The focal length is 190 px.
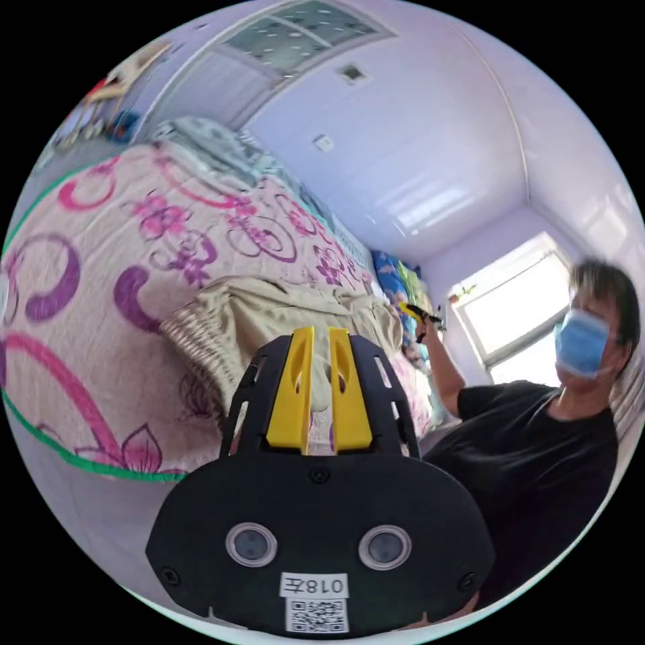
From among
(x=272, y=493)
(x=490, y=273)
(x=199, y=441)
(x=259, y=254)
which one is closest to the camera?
(x=272, y=493)

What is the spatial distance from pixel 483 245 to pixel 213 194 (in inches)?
126.41

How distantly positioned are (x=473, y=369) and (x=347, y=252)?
1929 millimetres

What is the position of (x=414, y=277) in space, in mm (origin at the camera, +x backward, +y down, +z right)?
(-2201, -652, 1155)

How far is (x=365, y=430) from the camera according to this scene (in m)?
0.07

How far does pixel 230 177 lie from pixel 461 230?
9.868 feet

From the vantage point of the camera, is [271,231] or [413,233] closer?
[271,231]

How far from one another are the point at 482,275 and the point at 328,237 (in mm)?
2310

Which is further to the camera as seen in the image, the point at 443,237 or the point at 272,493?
the point at 443,237

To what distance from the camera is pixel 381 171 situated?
153.4cm

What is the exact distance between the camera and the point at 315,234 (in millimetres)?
1051

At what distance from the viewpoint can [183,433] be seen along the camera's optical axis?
8.12 inches

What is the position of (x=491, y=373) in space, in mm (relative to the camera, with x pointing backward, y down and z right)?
(-1749, 565, 2072)

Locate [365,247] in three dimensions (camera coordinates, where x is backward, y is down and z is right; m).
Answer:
(-2.344, -1.071, 0.551)

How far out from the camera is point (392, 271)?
6.526ft

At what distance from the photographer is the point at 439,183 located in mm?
1579

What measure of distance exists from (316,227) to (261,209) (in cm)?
51.6

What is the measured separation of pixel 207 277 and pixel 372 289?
49.26 inches

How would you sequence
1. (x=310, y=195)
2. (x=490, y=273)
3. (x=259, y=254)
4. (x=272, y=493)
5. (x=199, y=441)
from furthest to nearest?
(x=490, y=273) → (x=310, y=195) → (x=259, y=254) → (x=199, y=441) → (x=272, y=493)

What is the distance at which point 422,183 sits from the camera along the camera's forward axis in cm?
161.6

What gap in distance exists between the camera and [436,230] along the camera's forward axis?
214.8 centimetres

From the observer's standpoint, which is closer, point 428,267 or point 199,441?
point 199,441

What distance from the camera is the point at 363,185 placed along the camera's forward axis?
5.510ft
